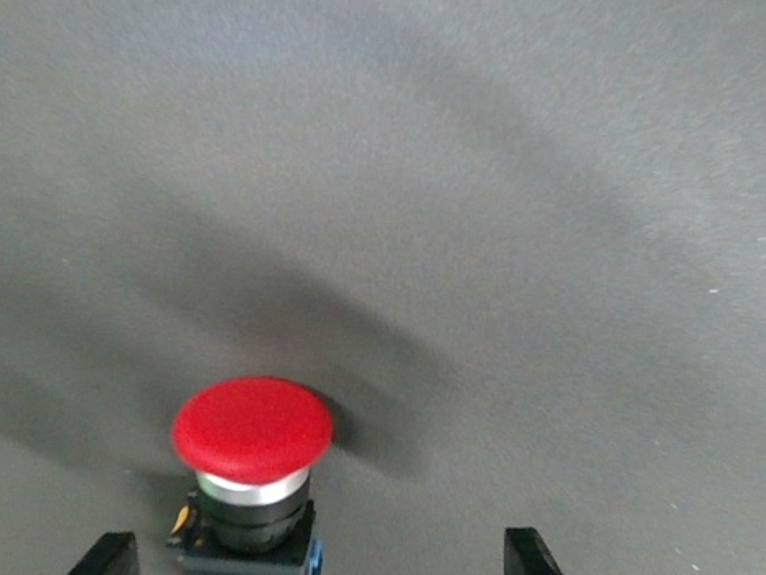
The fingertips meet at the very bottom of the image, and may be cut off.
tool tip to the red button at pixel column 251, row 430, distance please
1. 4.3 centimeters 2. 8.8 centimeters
1
